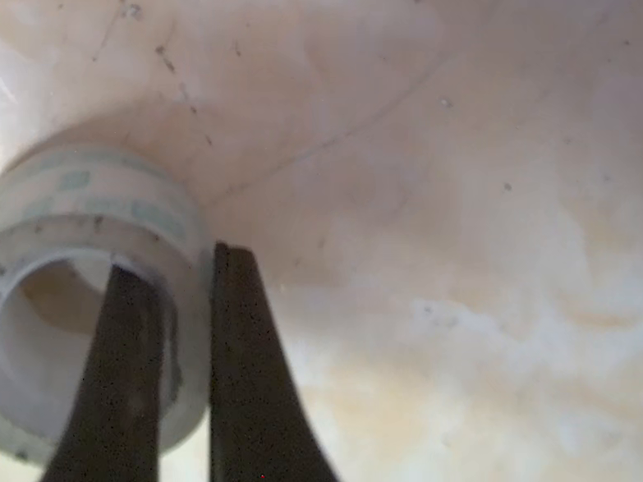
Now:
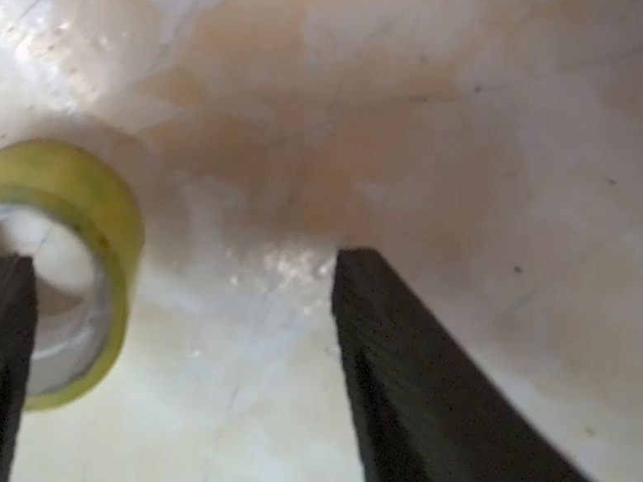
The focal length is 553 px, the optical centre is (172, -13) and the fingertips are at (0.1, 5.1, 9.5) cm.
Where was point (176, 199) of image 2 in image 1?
out of view
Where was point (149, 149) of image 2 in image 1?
out of view
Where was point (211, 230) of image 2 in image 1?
out of view
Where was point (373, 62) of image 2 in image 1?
out of view
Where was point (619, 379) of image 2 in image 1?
out of view
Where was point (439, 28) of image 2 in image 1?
[21, 227]
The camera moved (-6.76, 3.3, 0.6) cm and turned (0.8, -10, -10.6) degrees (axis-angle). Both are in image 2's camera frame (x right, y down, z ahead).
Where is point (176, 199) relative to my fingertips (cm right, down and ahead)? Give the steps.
In image 1: out of view, so can't triangulate
Depth ≈ 11.3 cm
Right of the camera ≈ 0.1 cm
Down from the camera ≈ 4.1 cm
Offset = (right, down, depth) - fingertips = (0.1, 4.1, 11.3) - (0.1, 5.1, 9.5) = (0.0, -1.0, 1.8) cm
Is that point where the fingertips would close? no
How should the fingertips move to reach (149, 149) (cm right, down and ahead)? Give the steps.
In image 1: out of view, so can't triangulate
Depth ≈ 11.2 cm
Right of the camera ≈ -0.4 cm
Down from the camera ≈ 3.1 cm
Offset = (right, down, depth) - fingertips = (-0.4, 3.1, 11.2) - (0.1, 5.1, 9.5) = (-0.5, -2.0, 1.7) cm
Is that point where the fingertips would close? no
